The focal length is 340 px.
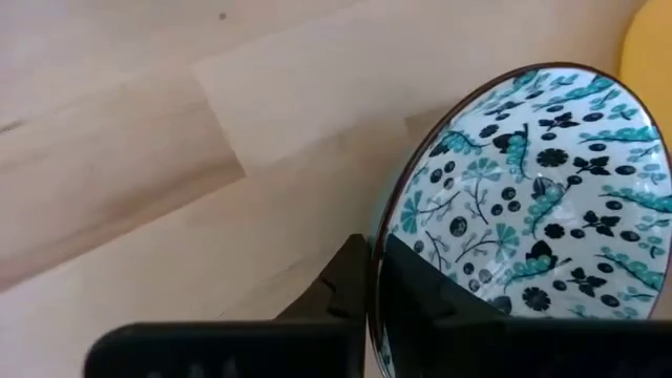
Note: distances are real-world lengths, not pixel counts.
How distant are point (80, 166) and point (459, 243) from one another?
0.141 meters

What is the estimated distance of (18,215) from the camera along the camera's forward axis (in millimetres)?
103

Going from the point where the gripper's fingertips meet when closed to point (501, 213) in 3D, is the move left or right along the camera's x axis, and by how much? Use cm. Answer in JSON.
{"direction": "right", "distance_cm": 5.8}

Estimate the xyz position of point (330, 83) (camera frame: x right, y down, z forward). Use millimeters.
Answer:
(-5, -43, 137)

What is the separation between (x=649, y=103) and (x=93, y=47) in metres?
0.250

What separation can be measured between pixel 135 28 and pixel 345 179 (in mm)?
90

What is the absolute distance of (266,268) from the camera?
13.1cm

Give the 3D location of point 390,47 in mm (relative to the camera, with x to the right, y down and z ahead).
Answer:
(20, -61, 145)

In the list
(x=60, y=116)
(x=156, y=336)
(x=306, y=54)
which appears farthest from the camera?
(x=306, y=54)

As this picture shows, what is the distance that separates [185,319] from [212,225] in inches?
1.37

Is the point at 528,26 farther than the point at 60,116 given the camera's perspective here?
Yes

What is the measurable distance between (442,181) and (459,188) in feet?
0.033

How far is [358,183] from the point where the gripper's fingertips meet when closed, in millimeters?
40

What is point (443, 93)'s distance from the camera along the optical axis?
0.156 metres

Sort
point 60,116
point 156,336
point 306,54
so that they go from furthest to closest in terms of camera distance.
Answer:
point 306,54 > point 60,116 > point 156,336

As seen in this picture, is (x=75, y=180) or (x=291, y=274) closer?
(x=75, y=180)

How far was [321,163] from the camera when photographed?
137 mm

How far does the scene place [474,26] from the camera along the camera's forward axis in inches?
6.31

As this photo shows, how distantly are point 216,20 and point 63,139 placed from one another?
63 millimetres

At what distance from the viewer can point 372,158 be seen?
144 mm

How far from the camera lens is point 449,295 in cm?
6.7

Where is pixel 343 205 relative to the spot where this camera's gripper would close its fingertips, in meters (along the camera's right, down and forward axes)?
(-0.010, -0.012, 0.032)

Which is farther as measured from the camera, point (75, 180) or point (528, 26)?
point (528, 26)

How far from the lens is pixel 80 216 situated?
109mm

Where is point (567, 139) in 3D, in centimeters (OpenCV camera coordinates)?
(8.9, -2.0, 13.5)

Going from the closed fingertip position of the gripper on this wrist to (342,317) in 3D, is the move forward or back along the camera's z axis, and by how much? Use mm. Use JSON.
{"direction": "back", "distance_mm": 50}

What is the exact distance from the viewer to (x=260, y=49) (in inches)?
4.98
